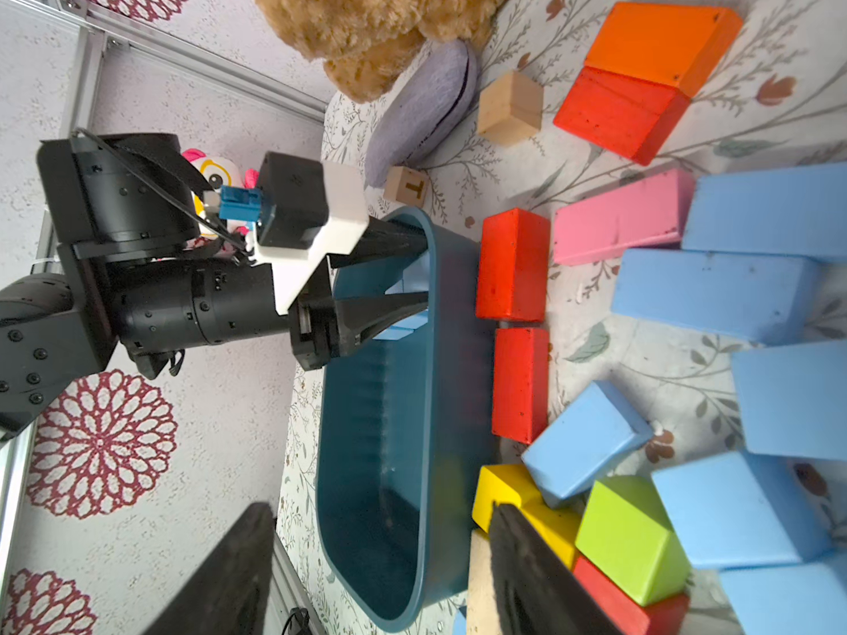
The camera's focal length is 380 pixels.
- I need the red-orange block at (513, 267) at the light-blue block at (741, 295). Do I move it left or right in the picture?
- Right
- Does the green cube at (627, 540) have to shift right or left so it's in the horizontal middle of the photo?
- Left
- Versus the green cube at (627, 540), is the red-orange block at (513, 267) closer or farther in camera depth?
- Farther
